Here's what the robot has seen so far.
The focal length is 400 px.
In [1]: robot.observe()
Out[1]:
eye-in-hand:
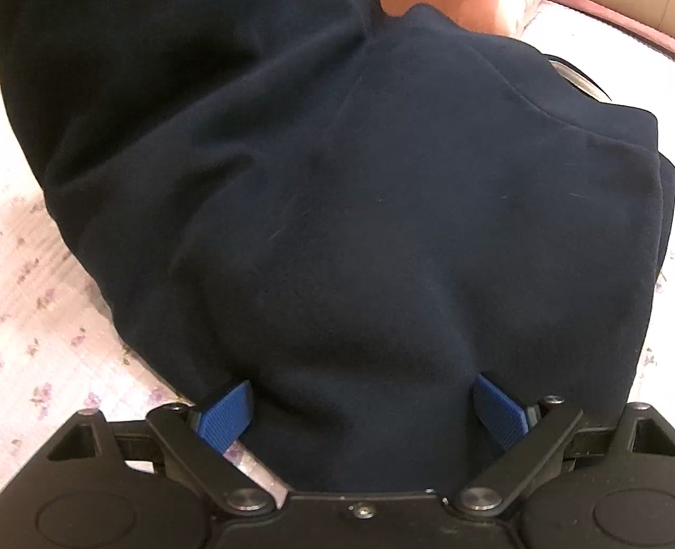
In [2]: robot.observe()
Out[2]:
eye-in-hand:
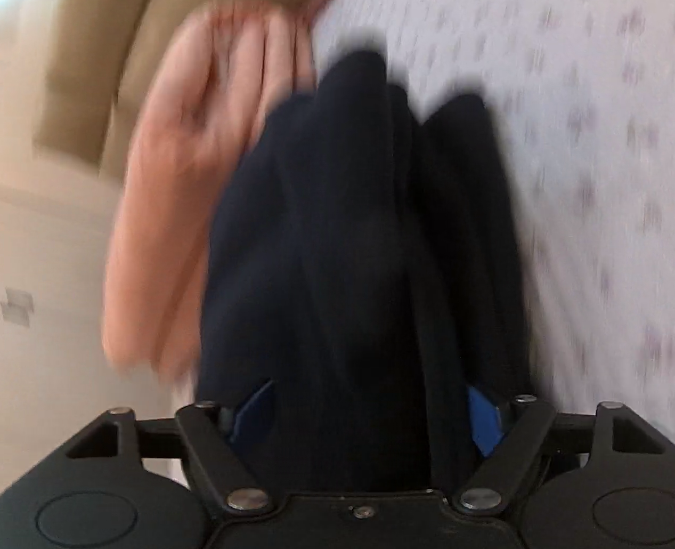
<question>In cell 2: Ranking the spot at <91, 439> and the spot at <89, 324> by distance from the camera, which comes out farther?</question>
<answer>spot at <89, 324></answer>
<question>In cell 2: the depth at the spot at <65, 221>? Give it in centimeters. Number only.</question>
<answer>129.9</answer>
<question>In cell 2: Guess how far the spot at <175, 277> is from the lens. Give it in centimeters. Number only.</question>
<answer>47.7</answer>
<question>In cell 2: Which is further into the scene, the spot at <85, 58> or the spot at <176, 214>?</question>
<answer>spot at <85, 58></answer>
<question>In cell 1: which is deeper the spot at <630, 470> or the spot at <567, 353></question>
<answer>spot at <567, 353></answer>
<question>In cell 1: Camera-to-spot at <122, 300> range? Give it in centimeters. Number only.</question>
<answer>15.2</answer>
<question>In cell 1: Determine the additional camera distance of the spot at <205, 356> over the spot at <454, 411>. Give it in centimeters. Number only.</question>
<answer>3.2</answer>
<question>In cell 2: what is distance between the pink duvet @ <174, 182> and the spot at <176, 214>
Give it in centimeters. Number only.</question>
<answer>4.1</answer>
